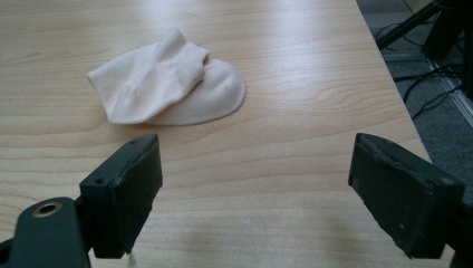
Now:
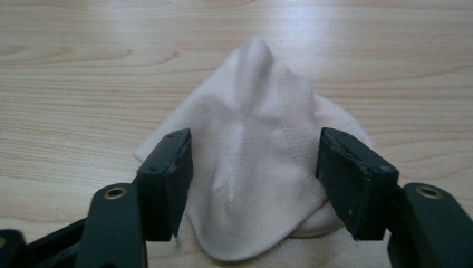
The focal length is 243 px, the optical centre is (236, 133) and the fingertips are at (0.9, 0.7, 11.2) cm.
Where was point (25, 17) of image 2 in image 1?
[42, 37]
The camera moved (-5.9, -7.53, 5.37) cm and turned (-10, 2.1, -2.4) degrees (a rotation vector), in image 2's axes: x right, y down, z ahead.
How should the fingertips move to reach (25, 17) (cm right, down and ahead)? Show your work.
Same point in image 1: (42, 37)
Lens distortion: small
Without the rotation = (42, 37) rotated by (10, -2.1, 2.4) degrees = (13, -30)
Disparity in y = -30 - 17 = -47 px
Pixels from centre = -30 - 133 = -163 px
Depth = (focal length * move down - pixels from centre * move ahead) / disparity = (243 * (-7.53) - (-163) * 5.37) / (-47) = (-1829.79 - (-875.31)) / (-47) = -954.48 / (-47) = 20.3 cm
Right of the camera = (x - centre x) * depth / focal length = (25 - 236) * 20.3 / 243 = -17.6 cm
Down from the camera = (y - centre y) * depth / focal length = (17 - 133) * 20.3 / 243 = -9.7 cm
From the fingertips = (right, down, depth) - fingertips = (-17.6, -9.7, 20.3) - (0.9, 0.7, 11.2) = (-18.5, -10.4, 9.1) cm
Between the fingers? no
